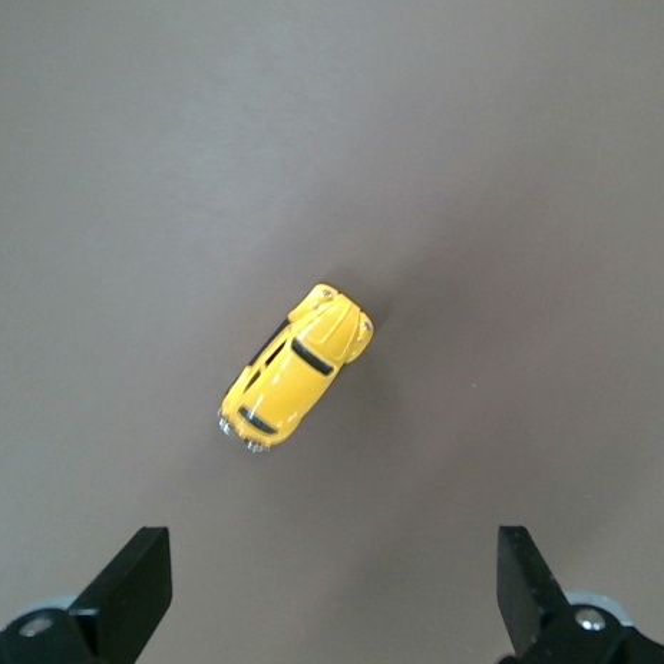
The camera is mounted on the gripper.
Planning a pinch grasp on the yellow beetle car near column 326, row 333: how wide is it (metres)? A rough figure will do. Tell me briefly. 0.05 m wide.
The yellow beetle car near column 326, row 333 is how far from the camera (metres)? A rough figure will do. Tell me briefly. Looks like 0.33 m.
What's the span of the yellow beetle car near column 326, row 333 along its longest direction (metres)? A rough figure will do. Tell me briefly. Around 0.11 m, longest side.
